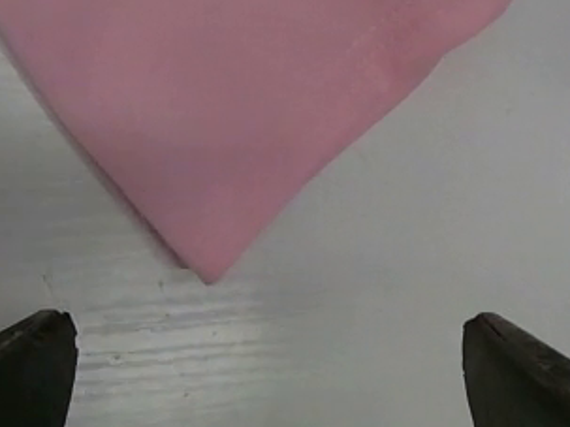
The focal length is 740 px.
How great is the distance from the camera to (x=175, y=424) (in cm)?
21.0

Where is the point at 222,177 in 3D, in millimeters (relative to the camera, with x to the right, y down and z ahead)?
(-17, -10, 210)

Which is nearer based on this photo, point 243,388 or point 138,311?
point 138,311

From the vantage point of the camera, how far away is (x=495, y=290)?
0.278 m

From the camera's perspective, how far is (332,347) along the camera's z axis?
239 mm

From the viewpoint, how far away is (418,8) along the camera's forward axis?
0.801 ft

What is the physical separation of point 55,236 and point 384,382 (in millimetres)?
125

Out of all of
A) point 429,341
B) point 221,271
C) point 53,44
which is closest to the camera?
point 53,44

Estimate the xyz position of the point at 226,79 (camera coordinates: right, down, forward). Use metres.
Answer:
(-0.016, -0.037, 0.209)

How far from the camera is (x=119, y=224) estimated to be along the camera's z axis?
0.197m

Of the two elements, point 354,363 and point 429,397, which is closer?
point 354,363

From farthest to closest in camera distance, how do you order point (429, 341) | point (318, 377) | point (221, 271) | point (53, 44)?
point (429, 341) > point (318, 377) > point (221, 271) > point (53, 44)

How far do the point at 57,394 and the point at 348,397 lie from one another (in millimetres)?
125

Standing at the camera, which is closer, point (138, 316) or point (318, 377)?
point (138, 316)

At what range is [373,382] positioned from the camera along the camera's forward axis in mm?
250

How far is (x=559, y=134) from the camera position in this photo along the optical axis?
0.290 m

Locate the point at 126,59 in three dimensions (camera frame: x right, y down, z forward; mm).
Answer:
(-41, -40, 193)

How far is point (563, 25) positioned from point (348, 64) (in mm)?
106

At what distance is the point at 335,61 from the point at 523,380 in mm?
139

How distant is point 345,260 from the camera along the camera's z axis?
0.782ft

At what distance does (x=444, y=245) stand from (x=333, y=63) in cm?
7.9

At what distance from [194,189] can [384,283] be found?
3.11 inches

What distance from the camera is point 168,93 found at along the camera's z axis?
0.199 metres
